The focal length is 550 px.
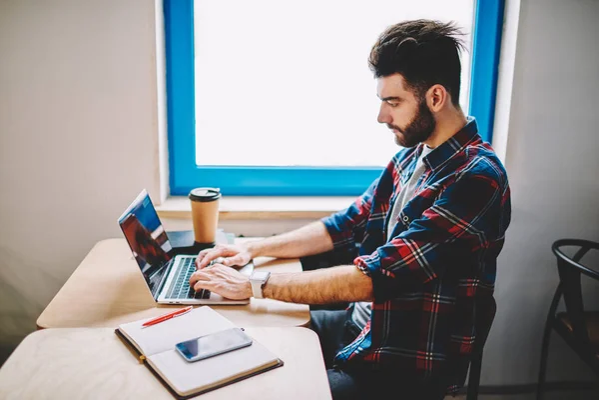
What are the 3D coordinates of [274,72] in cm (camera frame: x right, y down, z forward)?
(-10, -48, 205)

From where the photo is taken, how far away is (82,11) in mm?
1771

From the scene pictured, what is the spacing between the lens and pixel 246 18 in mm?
2004

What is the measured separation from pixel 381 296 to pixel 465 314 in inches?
8.7

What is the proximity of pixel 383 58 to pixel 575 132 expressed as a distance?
933 mm

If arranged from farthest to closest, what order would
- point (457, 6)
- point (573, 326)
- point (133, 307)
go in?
point (457, 6)
point (573, 326)
point (133, 307)

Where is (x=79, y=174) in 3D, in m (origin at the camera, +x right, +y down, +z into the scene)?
(-0.75, -0.09, 1.88)

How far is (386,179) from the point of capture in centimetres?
166

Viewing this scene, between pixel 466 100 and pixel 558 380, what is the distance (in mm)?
1166

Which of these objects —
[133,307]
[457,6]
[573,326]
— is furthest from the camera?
[457,6]

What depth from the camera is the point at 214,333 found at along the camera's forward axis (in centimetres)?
111

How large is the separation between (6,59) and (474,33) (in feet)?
5.31

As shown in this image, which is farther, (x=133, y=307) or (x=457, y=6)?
(x=457, y=6)

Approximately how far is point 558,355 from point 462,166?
1252 mm

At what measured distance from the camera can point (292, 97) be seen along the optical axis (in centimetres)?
209

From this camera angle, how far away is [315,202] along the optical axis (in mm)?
2061

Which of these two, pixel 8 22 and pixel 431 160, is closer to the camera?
pixel 431 160

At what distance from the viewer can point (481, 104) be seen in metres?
2.05

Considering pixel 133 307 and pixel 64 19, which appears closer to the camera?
pixel 133 307

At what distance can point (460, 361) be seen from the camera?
135 centimetres

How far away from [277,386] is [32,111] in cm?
135

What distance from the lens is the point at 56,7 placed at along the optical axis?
176cm

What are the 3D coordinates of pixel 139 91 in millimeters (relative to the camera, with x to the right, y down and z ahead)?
(-535, -361, 1835)
